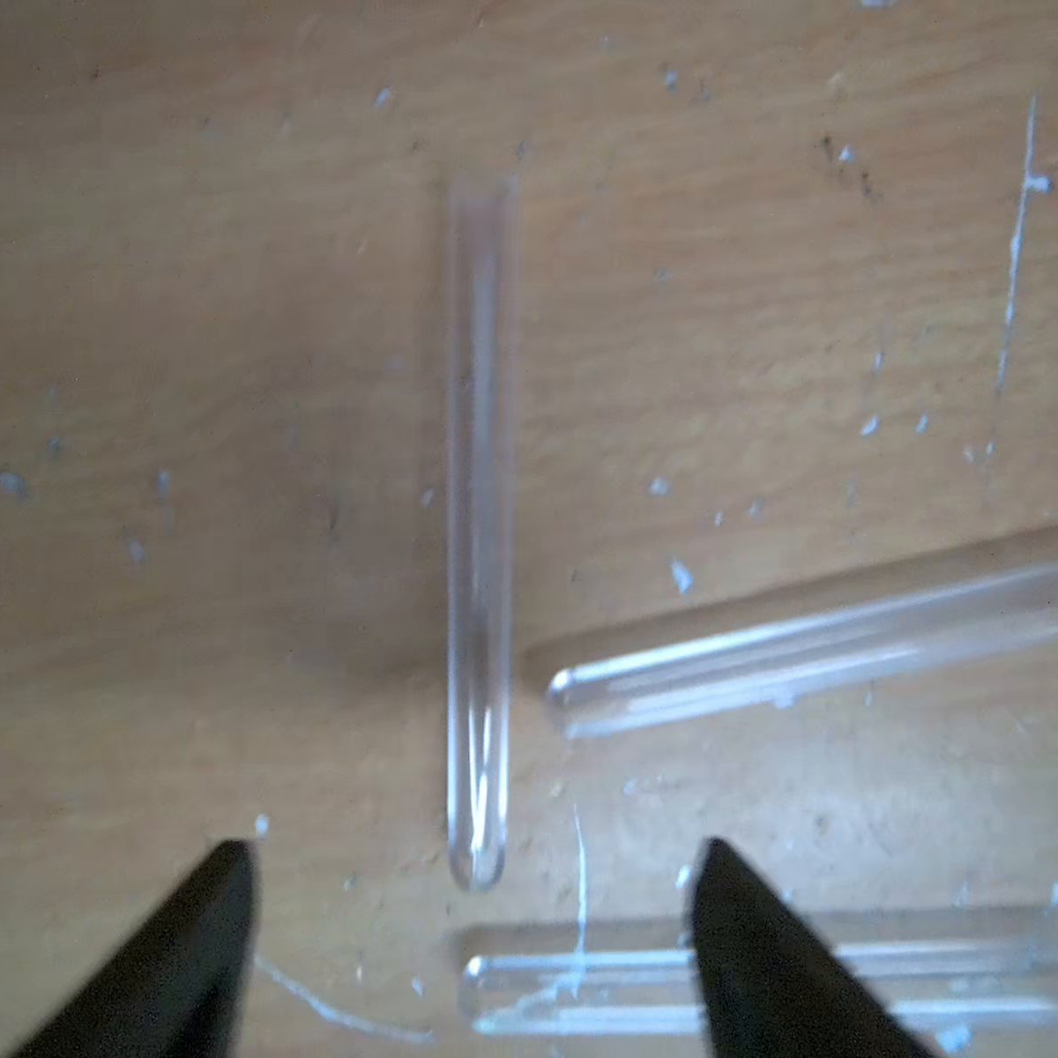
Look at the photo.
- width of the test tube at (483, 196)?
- 15 millimeters, roughly.
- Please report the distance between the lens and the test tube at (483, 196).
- Estimated at 136 millimeters.
